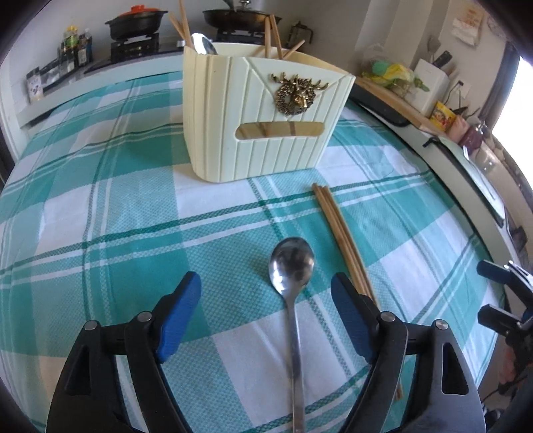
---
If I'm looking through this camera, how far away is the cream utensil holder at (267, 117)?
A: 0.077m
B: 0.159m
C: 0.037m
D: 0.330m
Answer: B
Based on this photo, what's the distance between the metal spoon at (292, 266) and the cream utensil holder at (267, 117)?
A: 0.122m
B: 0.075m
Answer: A
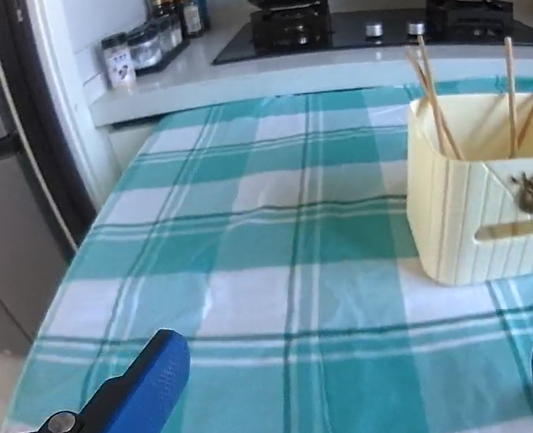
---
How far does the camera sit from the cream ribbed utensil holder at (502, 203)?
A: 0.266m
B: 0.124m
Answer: A
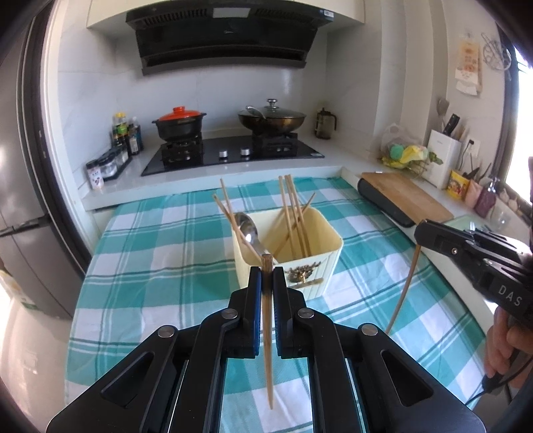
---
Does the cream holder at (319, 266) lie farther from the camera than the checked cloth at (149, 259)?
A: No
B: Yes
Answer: A
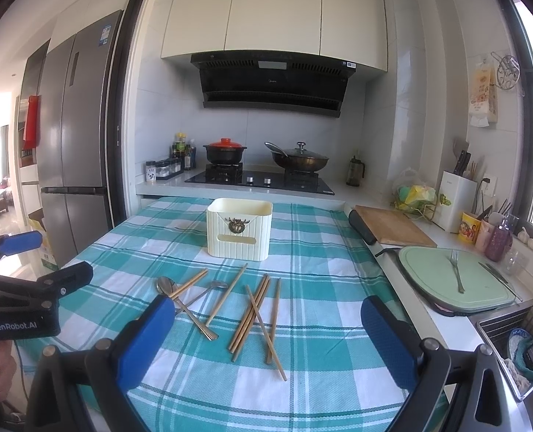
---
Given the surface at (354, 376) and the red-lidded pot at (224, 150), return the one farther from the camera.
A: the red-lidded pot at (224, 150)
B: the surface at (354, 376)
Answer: A
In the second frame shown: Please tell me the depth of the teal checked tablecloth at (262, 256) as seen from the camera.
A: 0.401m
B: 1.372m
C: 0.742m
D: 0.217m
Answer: A
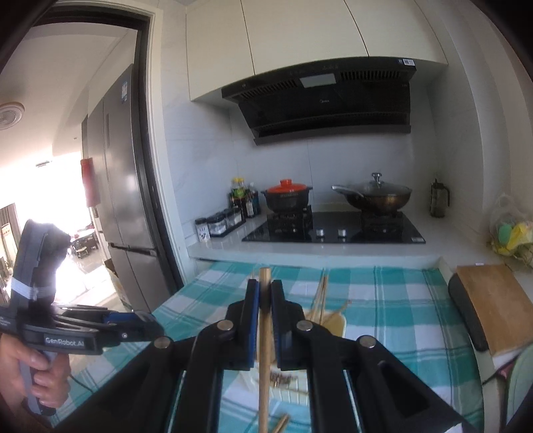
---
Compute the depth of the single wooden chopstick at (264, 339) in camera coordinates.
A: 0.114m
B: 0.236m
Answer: A
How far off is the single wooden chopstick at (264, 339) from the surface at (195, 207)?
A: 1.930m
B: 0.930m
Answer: B
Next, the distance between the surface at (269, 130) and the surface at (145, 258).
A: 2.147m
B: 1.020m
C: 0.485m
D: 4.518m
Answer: B
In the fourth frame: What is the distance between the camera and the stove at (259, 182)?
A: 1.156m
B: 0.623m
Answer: A
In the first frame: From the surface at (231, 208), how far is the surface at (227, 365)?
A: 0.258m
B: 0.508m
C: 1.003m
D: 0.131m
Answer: D
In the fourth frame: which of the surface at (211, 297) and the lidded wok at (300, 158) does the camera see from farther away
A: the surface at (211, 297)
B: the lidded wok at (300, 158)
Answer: B
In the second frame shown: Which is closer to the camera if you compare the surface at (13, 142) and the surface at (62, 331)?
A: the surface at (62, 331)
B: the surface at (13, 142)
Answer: A
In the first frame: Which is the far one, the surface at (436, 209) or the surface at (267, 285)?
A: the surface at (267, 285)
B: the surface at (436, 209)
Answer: B
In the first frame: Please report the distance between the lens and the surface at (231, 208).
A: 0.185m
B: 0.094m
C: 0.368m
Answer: A
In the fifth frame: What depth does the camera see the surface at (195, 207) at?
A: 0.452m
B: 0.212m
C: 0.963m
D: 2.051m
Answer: C
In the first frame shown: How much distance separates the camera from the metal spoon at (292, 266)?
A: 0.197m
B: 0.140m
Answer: B
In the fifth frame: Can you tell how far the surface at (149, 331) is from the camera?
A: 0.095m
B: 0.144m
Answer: B
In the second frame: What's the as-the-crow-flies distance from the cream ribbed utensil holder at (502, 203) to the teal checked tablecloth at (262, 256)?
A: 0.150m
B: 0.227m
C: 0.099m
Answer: B
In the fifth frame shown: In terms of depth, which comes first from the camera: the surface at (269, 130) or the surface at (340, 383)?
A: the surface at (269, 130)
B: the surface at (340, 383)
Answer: B
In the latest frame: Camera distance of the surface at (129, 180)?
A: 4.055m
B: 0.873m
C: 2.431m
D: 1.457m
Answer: B
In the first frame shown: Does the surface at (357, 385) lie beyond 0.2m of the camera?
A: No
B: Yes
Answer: A
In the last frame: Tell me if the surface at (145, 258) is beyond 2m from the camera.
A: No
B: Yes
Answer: A
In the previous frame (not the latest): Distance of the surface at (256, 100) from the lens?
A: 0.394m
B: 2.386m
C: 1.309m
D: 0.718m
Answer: C
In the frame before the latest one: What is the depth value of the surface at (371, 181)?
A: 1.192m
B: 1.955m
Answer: A
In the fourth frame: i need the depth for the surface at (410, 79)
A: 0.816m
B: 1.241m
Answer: A
